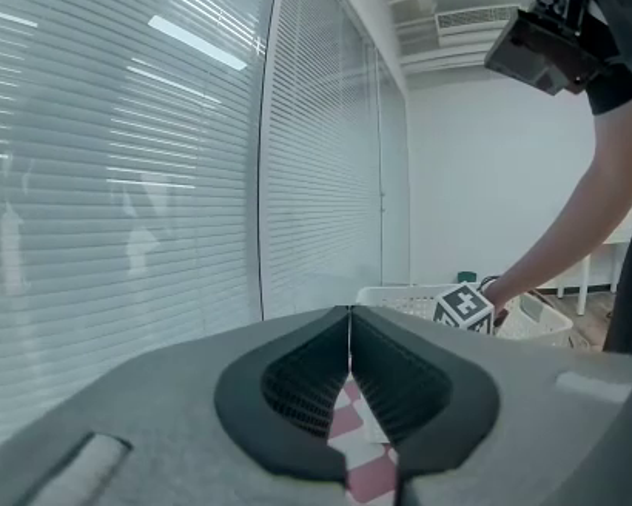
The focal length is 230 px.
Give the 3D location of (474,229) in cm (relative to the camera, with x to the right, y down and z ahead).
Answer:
(176.0, -19.9, 223.8)

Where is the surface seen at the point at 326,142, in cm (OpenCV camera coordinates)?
(3.5, -50.4, 98.7)

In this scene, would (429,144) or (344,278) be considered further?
(429,144)

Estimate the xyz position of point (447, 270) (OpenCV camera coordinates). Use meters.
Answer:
(1.535, 0.268, 2.513)

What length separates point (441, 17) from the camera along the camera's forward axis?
1258mm

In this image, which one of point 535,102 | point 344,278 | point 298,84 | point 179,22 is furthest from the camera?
point 535,102

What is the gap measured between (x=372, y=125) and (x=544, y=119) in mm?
2134

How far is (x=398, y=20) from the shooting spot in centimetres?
164.5

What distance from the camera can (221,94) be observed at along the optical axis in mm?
504

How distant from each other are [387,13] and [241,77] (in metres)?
2.32

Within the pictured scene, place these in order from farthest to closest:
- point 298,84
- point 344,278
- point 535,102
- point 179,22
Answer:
1. point 535,102
2. point 344,278
3. point 298,84
4. point 179,22

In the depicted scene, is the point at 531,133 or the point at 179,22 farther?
the point at 531,133

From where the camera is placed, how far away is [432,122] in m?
2.17

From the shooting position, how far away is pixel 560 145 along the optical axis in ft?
4.88

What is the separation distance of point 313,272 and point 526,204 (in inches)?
98.46

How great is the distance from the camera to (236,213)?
61.0cm

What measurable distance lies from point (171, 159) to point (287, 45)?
0.67m

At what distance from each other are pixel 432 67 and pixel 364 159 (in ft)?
6.24

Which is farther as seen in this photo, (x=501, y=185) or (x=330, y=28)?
(x=501, y=185)

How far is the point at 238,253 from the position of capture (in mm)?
627

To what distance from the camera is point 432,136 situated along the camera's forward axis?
7.237 ft

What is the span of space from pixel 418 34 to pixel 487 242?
102.31 inches

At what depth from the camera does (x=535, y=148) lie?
65.01 inches
